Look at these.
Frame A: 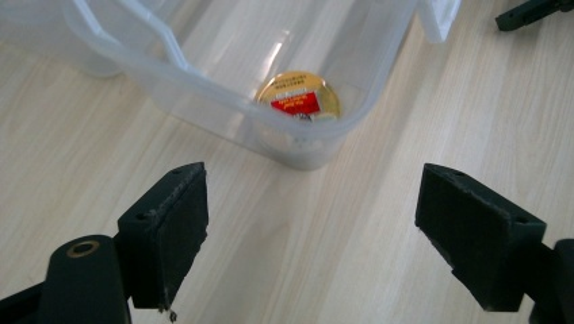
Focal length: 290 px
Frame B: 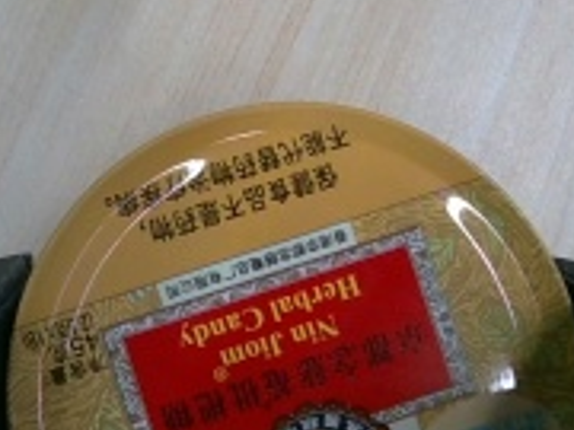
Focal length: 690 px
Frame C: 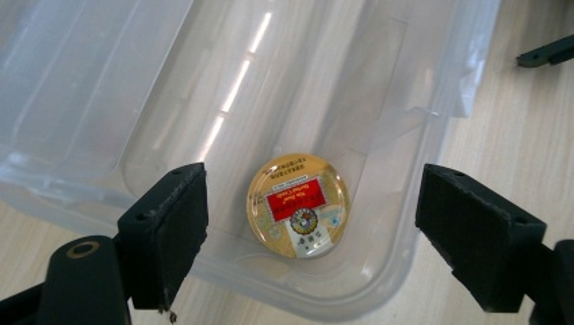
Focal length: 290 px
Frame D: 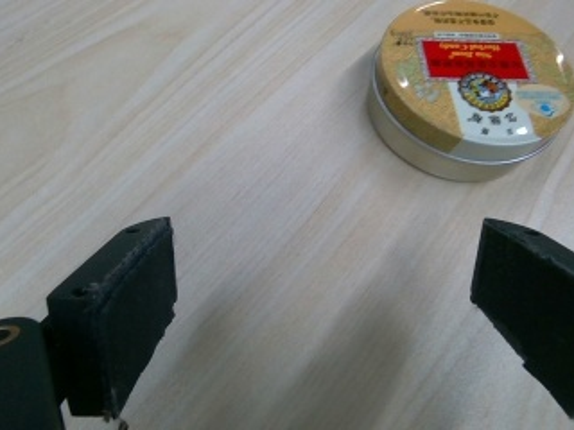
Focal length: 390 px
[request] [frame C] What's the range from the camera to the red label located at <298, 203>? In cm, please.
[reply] 19.9
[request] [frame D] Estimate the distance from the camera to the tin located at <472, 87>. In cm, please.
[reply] 13.2
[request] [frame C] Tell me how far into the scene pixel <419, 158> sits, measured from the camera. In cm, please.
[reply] 23.4
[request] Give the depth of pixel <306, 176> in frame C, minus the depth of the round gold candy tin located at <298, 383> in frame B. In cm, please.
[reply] 12.2
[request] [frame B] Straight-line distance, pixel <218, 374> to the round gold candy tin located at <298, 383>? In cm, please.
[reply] 0.9
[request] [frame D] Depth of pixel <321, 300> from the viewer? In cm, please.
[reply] 12.5
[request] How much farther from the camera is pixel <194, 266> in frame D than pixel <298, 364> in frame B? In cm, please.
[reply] 4.8
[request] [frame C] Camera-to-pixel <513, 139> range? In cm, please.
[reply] 23.8
